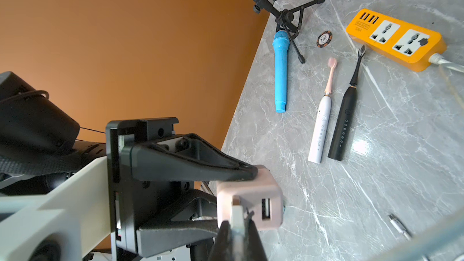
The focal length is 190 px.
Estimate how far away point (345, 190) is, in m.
0.35
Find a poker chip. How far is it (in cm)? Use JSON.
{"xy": [325, 38], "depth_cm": 47.7}
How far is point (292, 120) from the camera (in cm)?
49.6
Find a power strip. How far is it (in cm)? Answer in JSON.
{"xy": [407, 42], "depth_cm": 30.8}
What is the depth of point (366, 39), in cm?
36.4
